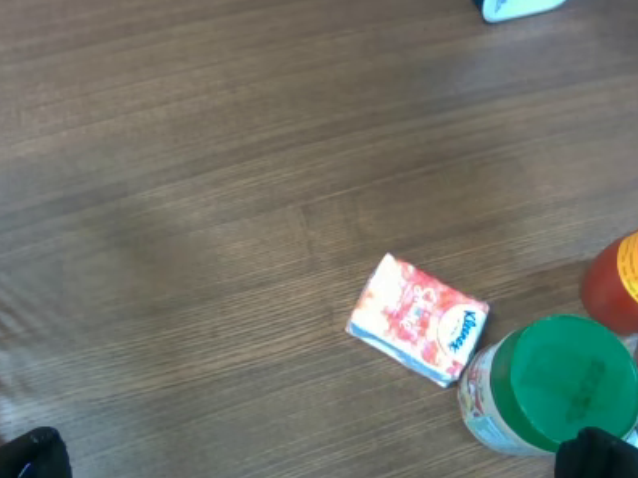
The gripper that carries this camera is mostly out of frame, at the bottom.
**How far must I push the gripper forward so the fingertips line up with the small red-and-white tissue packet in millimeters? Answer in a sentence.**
Along the gripper's pointing direction, the small red-and-white tissue packet lies ahead of the fingertips by 200 mm.

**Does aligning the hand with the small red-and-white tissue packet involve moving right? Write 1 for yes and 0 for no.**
1

